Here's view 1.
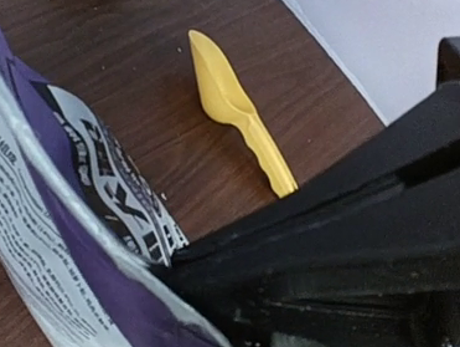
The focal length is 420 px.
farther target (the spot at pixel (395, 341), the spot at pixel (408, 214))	The spot at pixel (395, 341).
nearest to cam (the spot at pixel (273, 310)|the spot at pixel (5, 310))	The spot at pixel (273, 310).
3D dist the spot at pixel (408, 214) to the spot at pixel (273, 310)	0.039 m.
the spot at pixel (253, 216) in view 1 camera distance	0.087 m.
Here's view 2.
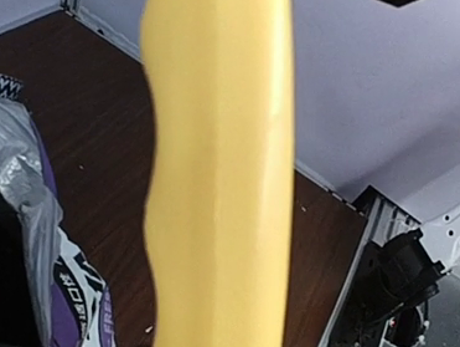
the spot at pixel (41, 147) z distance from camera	0.179 m.
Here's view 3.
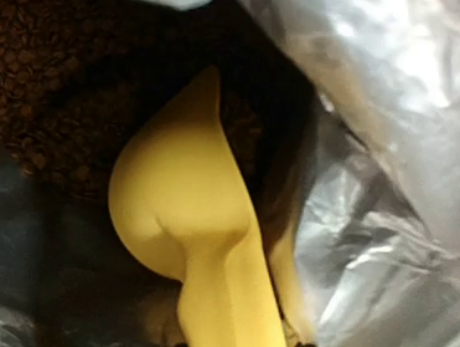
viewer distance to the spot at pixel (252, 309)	0.087 m.
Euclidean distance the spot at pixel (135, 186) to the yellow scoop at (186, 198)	0.016 m.
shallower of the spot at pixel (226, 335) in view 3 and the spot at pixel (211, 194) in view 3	The spot at pixel (226, 335) in view 3.
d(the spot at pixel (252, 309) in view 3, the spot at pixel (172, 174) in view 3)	0.045 m.
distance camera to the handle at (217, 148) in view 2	0.058 m.
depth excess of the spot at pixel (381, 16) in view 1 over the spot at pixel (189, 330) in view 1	0.527 m.
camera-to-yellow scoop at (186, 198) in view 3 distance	0.111 m.
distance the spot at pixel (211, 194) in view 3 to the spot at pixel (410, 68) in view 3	0.070 m.
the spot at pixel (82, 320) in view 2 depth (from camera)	0.184 m.
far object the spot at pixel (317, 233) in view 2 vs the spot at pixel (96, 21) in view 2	The spot at pixel (96, 21) in view 2.
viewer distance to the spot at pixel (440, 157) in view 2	0.627 m.
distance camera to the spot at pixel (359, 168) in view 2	0.711 m.
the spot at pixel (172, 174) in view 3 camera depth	0.114 m.
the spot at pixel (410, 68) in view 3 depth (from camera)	0.050 m.
